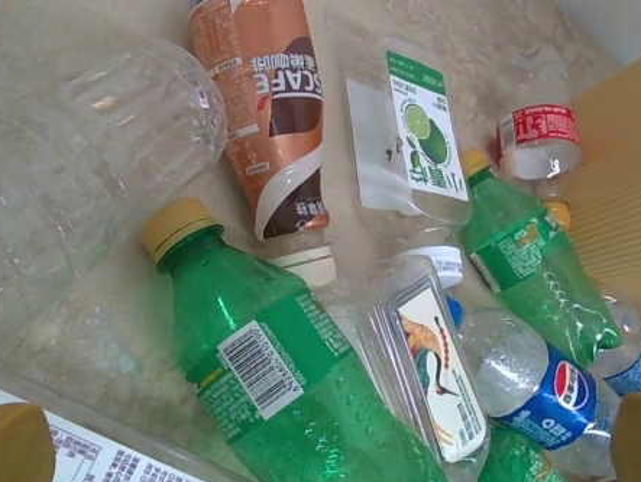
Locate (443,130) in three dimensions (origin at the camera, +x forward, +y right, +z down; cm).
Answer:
(35.3, 7.7, -6.9)

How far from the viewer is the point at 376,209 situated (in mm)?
351

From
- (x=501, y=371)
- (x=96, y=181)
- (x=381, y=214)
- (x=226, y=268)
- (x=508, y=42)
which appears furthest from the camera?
(x=508, y=42)

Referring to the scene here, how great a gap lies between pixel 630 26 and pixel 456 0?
12.85 inches

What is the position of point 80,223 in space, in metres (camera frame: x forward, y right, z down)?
(0.178, -0.076, -0.006)

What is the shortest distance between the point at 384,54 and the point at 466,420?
214 millimetres

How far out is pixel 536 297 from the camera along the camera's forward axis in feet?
1.20

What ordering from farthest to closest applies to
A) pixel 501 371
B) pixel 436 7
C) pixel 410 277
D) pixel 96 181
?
pixel 436 7 > pixel 501 371 > pixel 410 277 > pixel 96 181

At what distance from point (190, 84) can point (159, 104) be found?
1.7cm

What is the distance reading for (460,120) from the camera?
1.461 ft

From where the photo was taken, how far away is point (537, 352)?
0.32 metres

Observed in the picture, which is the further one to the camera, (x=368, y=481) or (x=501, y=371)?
(x=501, y=371)

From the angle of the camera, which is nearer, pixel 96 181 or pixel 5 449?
pixel 5 449

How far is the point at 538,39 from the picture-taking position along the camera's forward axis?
594 millimetres

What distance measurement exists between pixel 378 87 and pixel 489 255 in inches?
5.42

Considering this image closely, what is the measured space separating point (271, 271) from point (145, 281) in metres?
0.06

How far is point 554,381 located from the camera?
0.32m

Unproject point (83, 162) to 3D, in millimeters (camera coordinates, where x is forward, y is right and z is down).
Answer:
(180, -76, -25)

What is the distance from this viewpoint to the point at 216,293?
217 mm

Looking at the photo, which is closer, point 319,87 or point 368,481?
point 368,481

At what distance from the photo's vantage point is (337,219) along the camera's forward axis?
328 mm

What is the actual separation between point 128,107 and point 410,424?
16.8 centimetres

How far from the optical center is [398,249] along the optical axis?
1.155 ft
